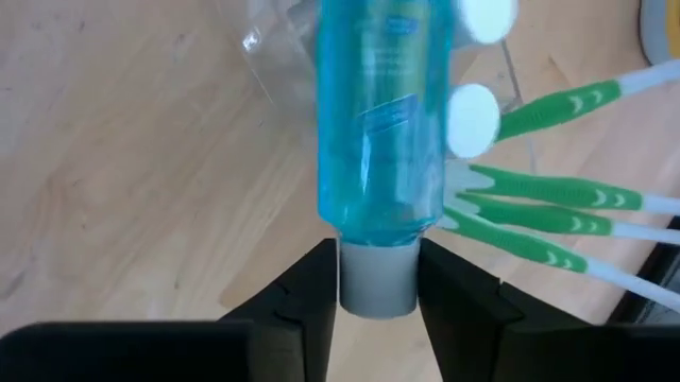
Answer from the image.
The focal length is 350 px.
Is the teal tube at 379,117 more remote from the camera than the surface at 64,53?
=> no
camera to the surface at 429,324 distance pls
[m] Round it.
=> 0.09 m
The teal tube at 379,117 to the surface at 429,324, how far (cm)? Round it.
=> 6 cm
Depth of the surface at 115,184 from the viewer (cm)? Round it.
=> 15 cm
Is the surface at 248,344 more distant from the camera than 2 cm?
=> yes
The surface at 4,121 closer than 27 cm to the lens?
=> yes
